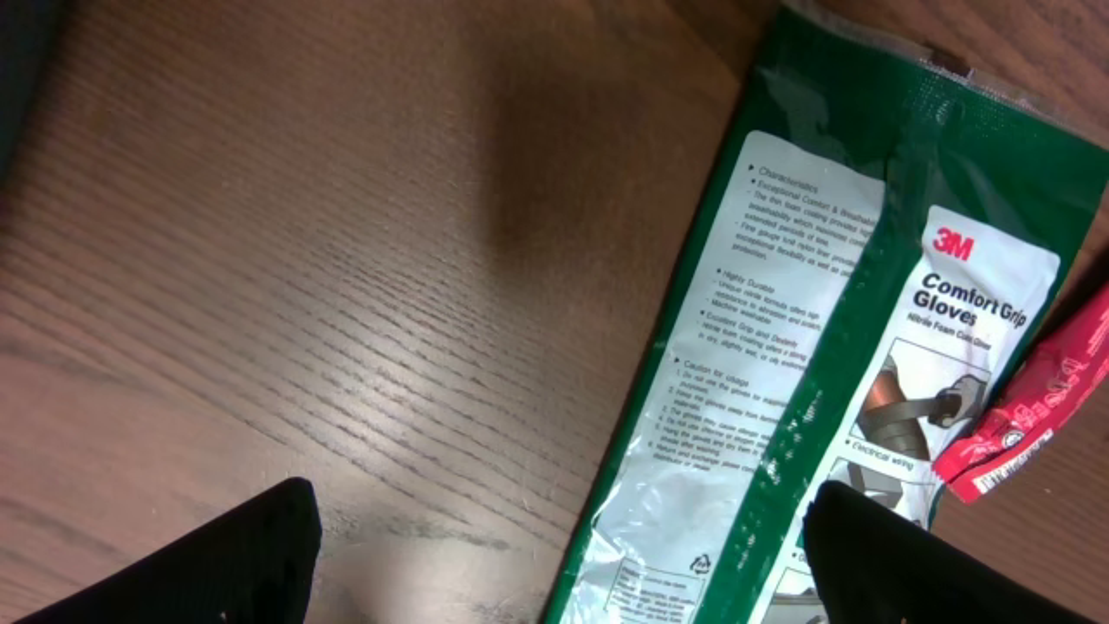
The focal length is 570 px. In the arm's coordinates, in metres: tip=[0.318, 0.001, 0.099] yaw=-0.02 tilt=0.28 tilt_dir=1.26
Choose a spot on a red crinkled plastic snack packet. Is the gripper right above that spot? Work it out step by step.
Red crinkled plastic snack packet: at (1057, 380)
Where the gripper would land: (531, 350)
Error right in the picture ≈ 0.189 m
Error up in the picture ≈ -0.009 m
Picture right, in the arm's axes = (cos(yaw), sin(yaw)) = (cos(-0.02), sin(-0.02)) = (1.000, -0.020)
Picture up, in the arm's axes = (-sin(yaw), cos(yaw)) = (0.020, 1.000)
Move = error right × picture right + error up × picture up = 0.189 × (1.000, -0.020) + (-0.009) × (0.020, 1.000) = (0.189, -0.013) m
Target = tip + move = (0.318, 0.001) + (0.189, -0.013) = (0.507, -0.012) m
Distance to move = √(0.189² + (-0.013)²) = 0.189 m
Lined up (within 0.02 m)? 0.189 ≥ 0.02, so no
